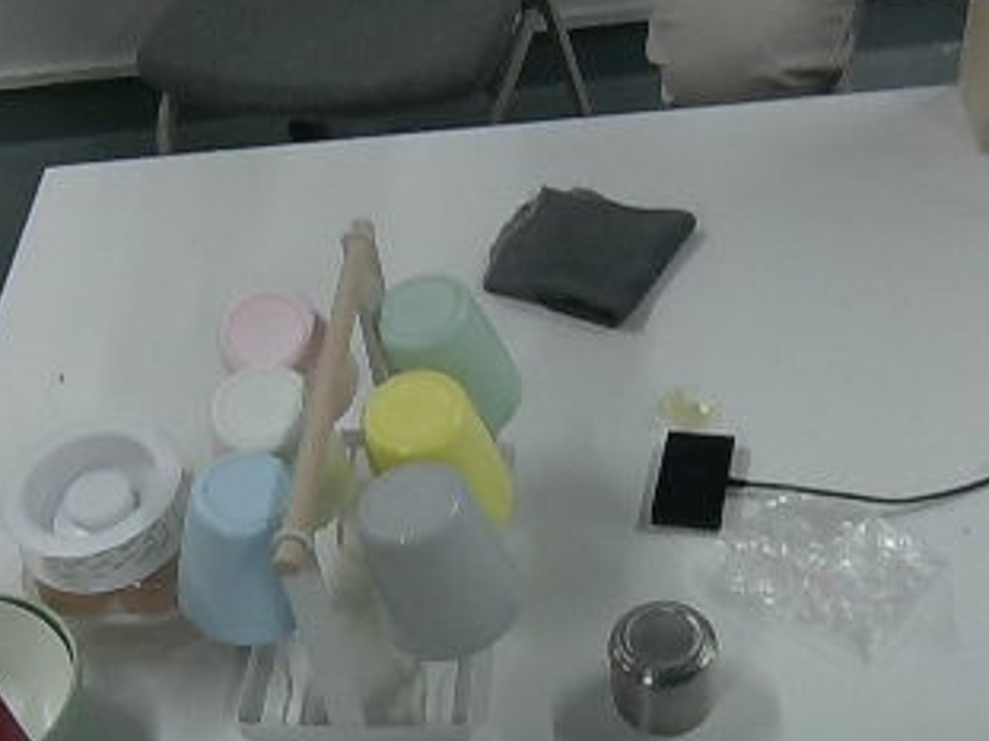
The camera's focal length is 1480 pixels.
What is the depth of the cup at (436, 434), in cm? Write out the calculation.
Actual size ~ 8.1 cm
Edge pixels: (366, 403), (506, 465)
Size in the image = sqrt((506 - 366)**2 + (465 - 403)**2) = 153 px
Distance from the camera = focal length * actual size / size in the image = 1480 * 8.1 / 153 = 78.4 cm
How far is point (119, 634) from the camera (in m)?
0.88
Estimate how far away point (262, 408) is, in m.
0.78
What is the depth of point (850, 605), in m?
0.83
